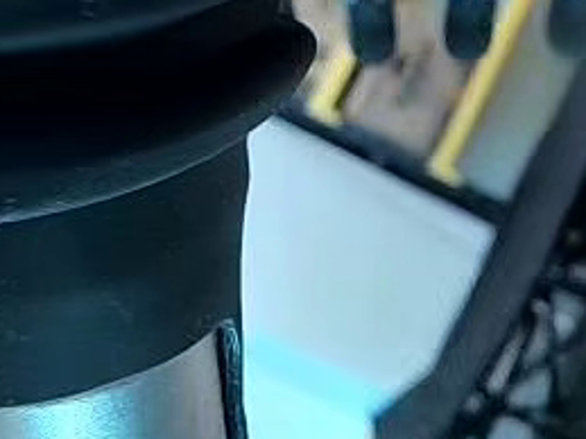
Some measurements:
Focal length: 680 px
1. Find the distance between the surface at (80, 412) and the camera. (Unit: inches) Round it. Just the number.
3
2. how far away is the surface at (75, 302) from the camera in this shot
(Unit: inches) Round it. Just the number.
3
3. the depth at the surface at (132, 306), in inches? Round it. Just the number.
3
